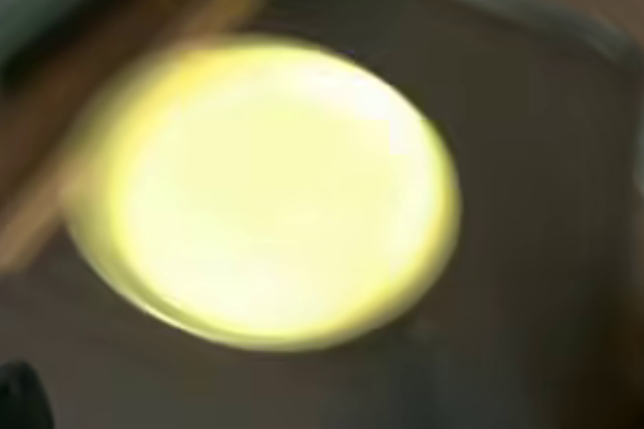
### Is the plate at 264,186 more than 40 centimeters in width?
no

### Checking: how far is the plate at 264,186 from my camera right now, in cm?
38.0 centimeters

